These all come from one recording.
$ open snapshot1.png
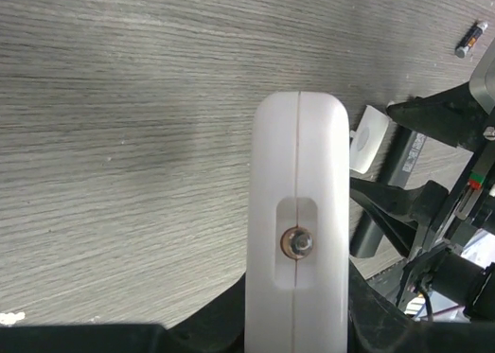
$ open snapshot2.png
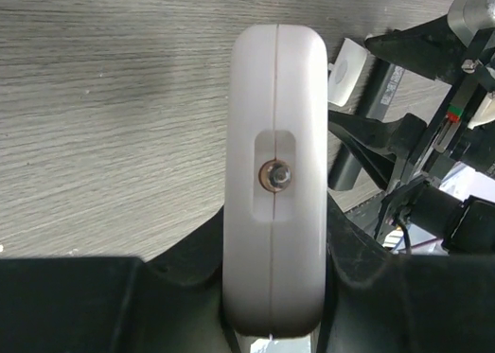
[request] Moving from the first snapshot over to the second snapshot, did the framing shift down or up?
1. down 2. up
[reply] 1
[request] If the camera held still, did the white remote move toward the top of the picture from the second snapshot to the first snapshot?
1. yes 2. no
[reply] 2
